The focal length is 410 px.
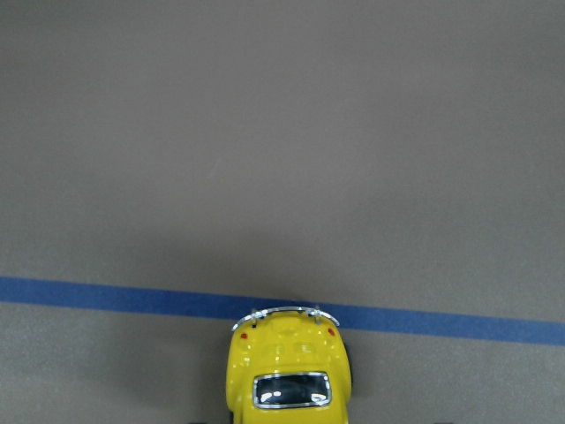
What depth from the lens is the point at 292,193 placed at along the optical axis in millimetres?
172

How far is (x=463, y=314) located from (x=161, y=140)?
14.7 centimetres

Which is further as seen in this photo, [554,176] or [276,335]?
[554,176]

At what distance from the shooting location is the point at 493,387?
0.174m

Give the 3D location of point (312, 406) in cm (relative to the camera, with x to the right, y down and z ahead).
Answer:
(1.0, 6.6, 13.6)

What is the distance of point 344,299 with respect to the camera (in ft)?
0.563

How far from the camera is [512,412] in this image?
0.571 feet

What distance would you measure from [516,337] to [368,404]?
2.75 inches

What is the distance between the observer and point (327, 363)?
0.144 m

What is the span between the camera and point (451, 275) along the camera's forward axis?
0.571 feet

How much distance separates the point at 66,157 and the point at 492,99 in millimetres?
182

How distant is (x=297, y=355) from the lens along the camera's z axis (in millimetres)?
144

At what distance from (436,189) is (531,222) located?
4.4cm

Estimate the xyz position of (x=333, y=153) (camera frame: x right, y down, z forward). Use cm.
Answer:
(2.1, -2.4, 17.3)

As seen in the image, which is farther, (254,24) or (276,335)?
(254,24)

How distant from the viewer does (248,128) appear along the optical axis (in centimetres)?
17.1

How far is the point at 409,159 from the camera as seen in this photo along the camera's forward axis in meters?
0.174

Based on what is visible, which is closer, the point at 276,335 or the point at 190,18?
the point at 276,335

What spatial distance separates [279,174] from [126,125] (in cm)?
6.6

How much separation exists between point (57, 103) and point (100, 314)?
0.290 ft

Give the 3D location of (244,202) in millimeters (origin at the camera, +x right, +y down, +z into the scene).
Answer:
(-16, -3, 170)
